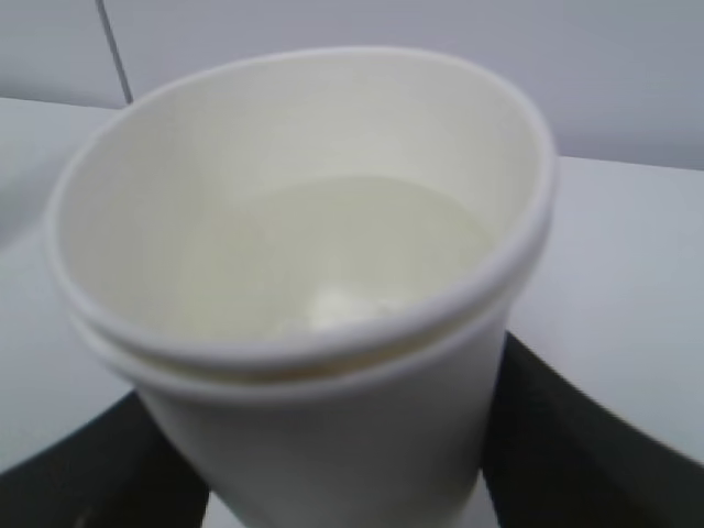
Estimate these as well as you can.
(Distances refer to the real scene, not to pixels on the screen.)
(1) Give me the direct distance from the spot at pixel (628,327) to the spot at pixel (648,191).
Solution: about 3.9 in
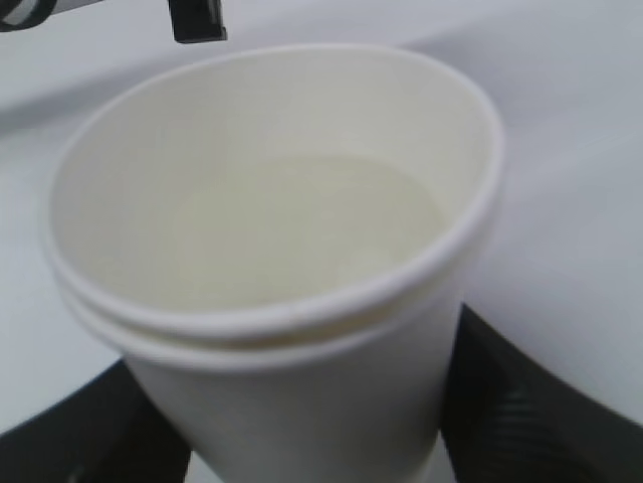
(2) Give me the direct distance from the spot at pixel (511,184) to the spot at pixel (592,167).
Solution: about 1.5 in
